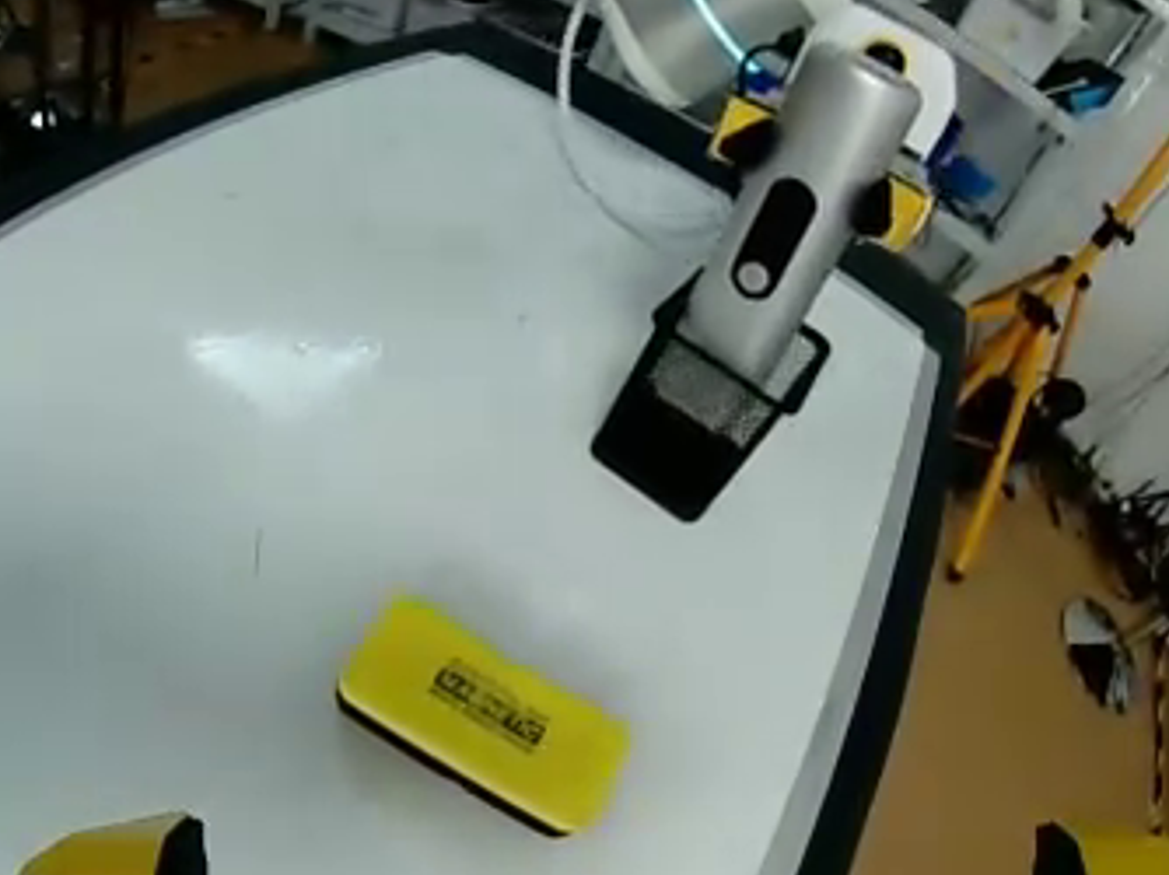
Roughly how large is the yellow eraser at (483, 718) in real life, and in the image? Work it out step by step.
True size ≈ 10.9 cm
Opposite edges: (362, 645), (611, 796)
Apparent size = √((611 - 362)² + (796 - 645)²) = 291 px
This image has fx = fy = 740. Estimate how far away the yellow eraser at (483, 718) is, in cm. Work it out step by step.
Depth = focal length × true size / apparent size = 740 × 10.9 / 291 = 27.7 cm
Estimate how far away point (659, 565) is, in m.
0.370
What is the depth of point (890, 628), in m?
0.408
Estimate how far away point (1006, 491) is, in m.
2.033
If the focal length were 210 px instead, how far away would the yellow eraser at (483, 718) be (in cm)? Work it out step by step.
Depth = focal length × true size / apparent size = 210 × 10.9 / 291 = 7.9 cm
